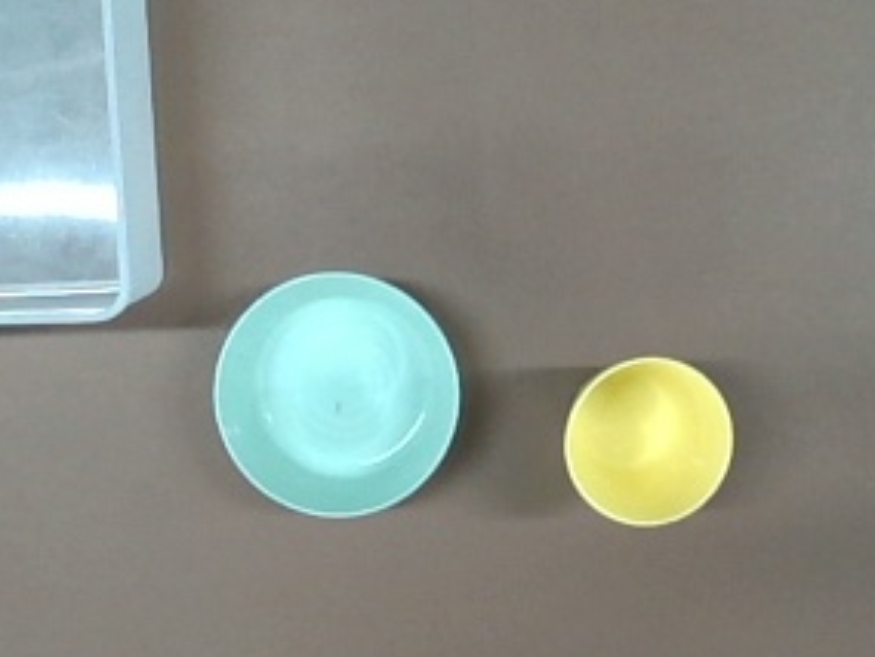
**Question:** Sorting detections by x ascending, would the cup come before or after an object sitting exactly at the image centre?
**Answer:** after

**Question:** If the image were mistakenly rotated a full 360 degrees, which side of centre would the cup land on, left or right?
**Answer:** right

